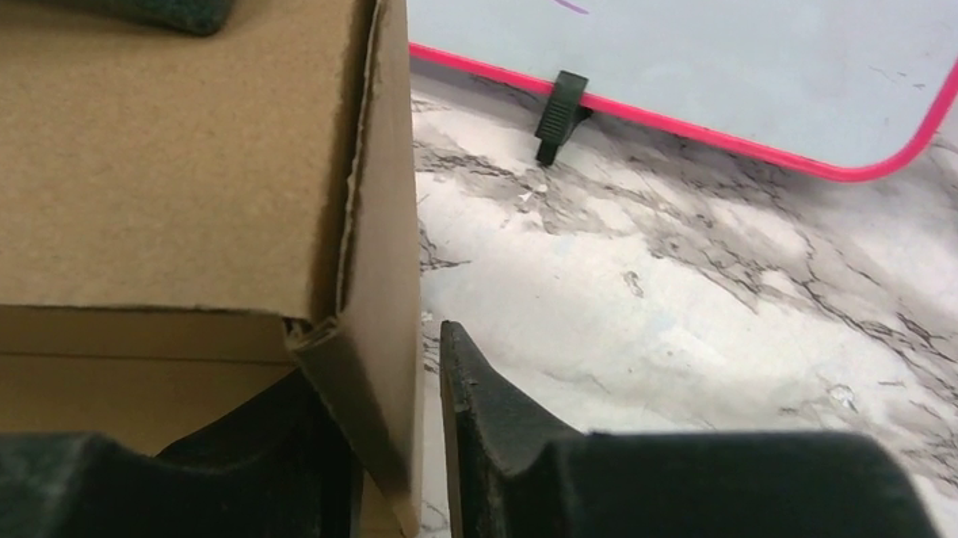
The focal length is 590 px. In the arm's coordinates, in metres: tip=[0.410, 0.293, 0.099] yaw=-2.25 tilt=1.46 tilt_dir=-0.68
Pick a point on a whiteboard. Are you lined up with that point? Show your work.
Whiteboard: at (778, 42)
Spot straight below the gripper: (404, 334)
Gap right in the picture ≈ 0.145 m
Gap up in the picture ≈ 0.131 m
Picture right, in the arm's axes = (cos(yaw), sin(yaw)) = (cos(-2.25), sin(-2.25)) = (-0.628, -0.778)
Picture up, in the arm's axes = (-sin(yaw), cos(yaw)) = (0.778, -0.628)
Move = gap right * picture right + gap up * picture up = 0.145 * (-0.628, -0.778) + 0.131 * (0.778, -0.628) = (0.011, -0.195) m
New position = tip + move = (0.410, 0.293) + (0.011, -0.195) = (0.421, 0.098) m
Distance to move = sqrt(0.011^2 + (-0.195)^2) = 0.195 m
Lined up (within 0.02 m)? 0.195 >= 0.02, so no
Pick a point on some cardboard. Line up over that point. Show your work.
Cardboard: at (132, 212)
Spot straight below the gripper: (404, 334)
Gap right in the picture ≈ -0.018 m
Gap up in the picture ≈ -0.036 m, after correcting for the viewing angle (in raw pixels, the point is above the landing spot)
Picture right, in the arm's axes = (cos(yaw), sin(yaw)) = (cos(-2.25), sin(-2.25)) = (-0.628, -0.778)
Picture up, in the arm's axes = (-sin(yaw), cos(yaw)) = (0.778, -0.628)
Move = gap right * picture right + gap up * picture up = -0.018 * (-0.628, -0.778) + (-0.036) * (0.778, -0.628) = (-0.017, 0.037) m
New position = tip + move = (0.410, 0.293) + (-0.017, 0.037) = (0.393, 0.330) m
Distance to move = sqrt((-0.017)^2 + 0.037^2) = 0.041 m
Already lined up (within 0.02 m)? 0.041 >= 0.02, so no
